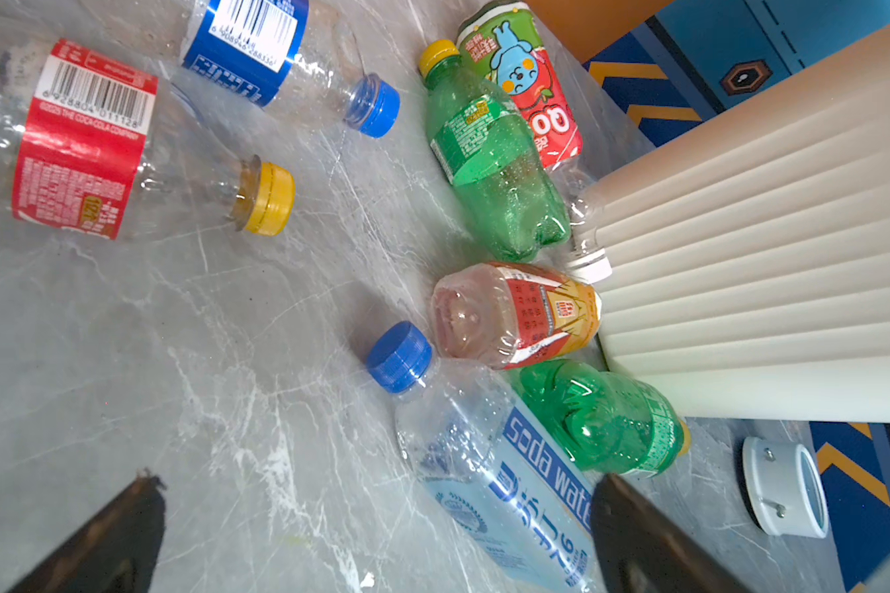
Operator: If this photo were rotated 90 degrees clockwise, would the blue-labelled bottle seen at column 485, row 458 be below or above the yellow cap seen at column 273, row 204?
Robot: below
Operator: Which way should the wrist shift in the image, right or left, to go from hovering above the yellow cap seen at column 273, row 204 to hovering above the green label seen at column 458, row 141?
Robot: right
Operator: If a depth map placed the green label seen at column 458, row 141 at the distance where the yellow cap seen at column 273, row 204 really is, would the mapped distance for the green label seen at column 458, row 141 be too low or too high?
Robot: too low
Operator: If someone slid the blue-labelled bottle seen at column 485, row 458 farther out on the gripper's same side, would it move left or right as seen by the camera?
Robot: right
